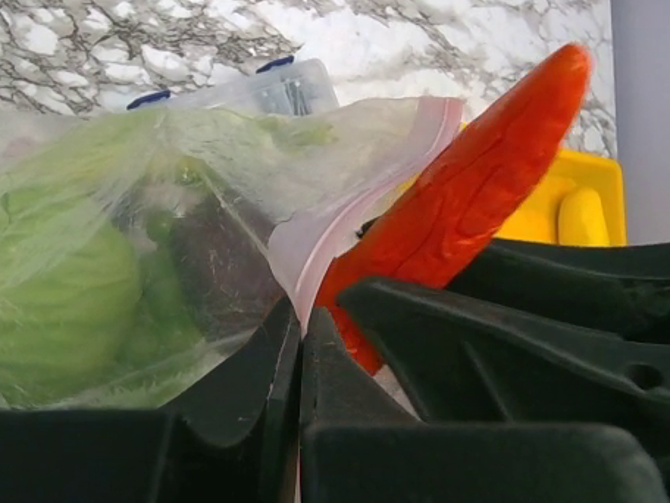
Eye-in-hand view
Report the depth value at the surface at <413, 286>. Roughly 16.4 centimeters
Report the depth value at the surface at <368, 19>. Roughly 58.7 centimeters
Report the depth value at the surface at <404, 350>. Roughly 17.0 centimeters
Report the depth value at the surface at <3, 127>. Roughly 37.6 centimeters
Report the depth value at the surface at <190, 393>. Roughly 8.6 centimeters
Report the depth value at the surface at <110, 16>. Roughly 42.5 centimeters
